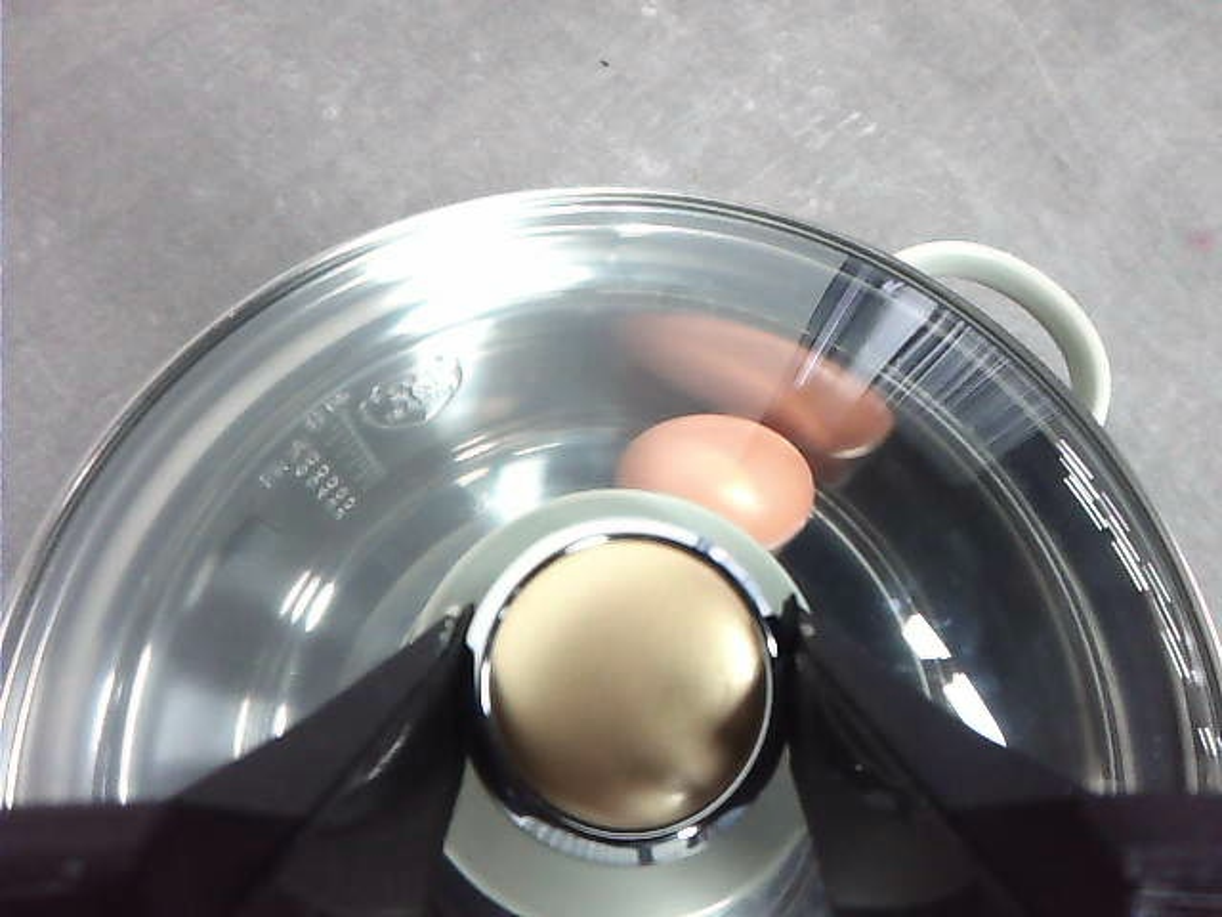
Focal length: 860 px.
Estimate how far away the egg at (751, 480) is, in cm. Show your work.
Real size ≈ 4.6 cm
Opposite edges: (641, 433), (812, 506)
Size in the image = sqrt((812 - 641)^2 + (506 - 433)^2) = 186 px
Depth = focal length * real size / size in the image = 860 * 4.6 / 186 = 21.3 cm
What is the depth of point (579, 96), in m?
0.395
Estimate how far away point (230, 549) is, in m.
0.191
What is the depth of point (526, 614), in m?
0.112
